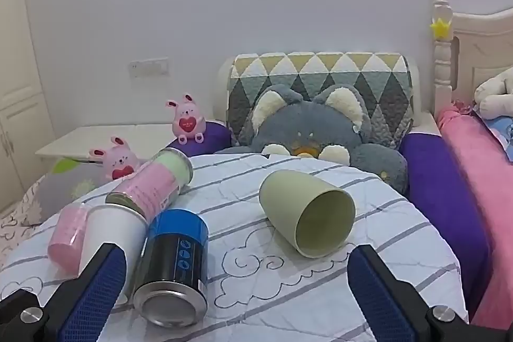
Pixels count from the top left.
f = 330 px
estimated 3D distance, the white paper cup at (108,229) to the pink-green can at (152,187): 12 centimetres
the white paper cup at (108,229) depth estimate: 31 centimetres
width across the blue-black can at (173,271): 6 centimetres
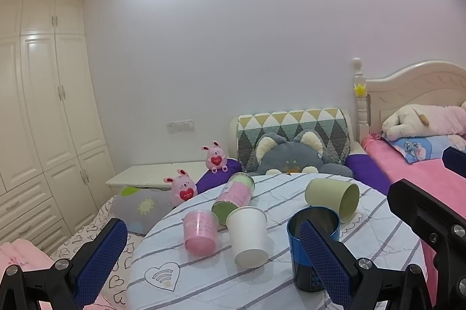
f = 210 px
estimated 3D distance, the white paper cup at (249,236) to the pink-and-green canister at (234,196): 13 centimetres
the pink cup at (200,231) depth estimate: 34 centimetres
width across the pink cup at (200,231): 6 centimetres
